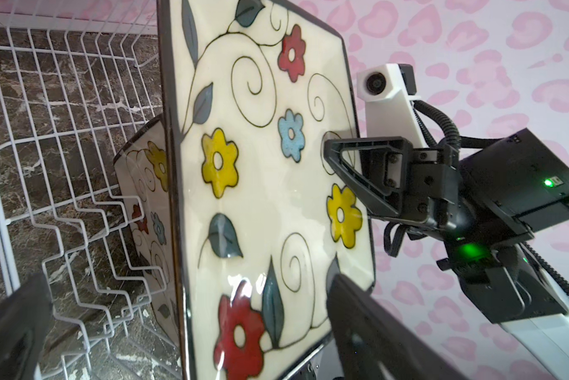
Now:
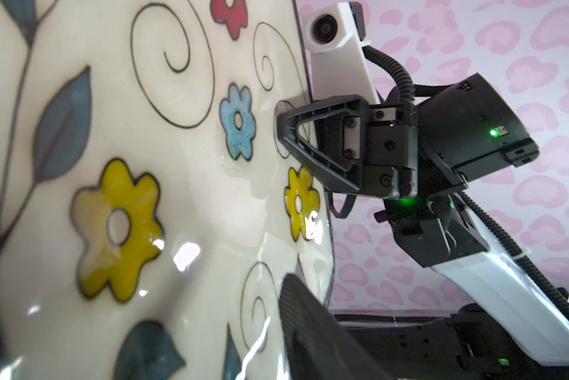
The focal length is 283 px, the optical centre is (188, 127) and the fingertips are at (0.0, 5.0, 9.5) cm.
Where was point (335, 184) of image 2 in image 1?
[376, 206]
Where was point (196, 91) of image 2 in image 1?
[263, 107]
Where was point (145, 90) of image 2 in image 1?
[236, 99]
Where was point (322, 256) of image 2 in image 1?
[361, 267]
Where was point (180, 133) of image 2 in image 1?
[252, 128]
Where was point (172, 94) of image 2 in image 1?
[249, 105]
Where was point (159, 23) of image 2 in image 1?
[246, 67]
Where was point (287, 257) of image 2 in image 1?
[325, 247]
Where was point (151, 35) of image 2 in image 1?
[242, 72]
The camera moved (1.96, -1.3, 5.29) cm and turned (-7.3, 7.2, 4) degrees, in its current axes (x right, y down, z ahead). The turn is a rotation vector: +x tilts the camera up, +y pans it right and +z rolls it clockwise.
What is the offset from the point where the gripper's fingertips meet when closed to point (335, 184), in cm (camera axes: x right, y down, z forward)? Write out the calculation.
Match in image 1: (376, 206)
Lens distortion: small, but non-square pixels can throw off triangulation
Depth by eye ~ 19.5 cm
Right of the camera ~ 10.2 cm
Down from the camera ~ 3.7 cm
From the fingertips = (right, down, depth) - fingertips = (10.2, 3.7, 19.5) - (0.0, 5.0, 9.5) = (10.2, -1.3, 10.0) cm
Is that point where the fingertips would close? no
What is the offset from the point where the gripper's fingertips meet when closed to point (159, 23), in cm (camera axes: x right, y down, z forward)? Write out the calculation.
Match in image 1: (246, 67)
Lens distortion: small
Corrected for the turn = (246, 67) rotated by (7.3, -7.2, -4) degrees = (205, 27)
Disparity in x = 205 - 159 = 46 px
Pixels from centre = 205 - 188 = 17 px
Depth = (focal length * move right - pixels from centre * move ahead) / disparity = (283 * 1.96 - 17 * 5.29) / 46 = (554.68 - 89.93) / 46 = 464.75 / 46 = 10.1 cm
Right of the camera ~ -1.0 cm
Down from the camera ~ -3.5 cm
From the fingertips = (right, down, depth) - fingertips = (-1.0, -3.5, 10.1) - (0.0, 5.0, 9.5) = (-1.0, -8.5, 0.6) cm
Is that point where the fingertips would close? no
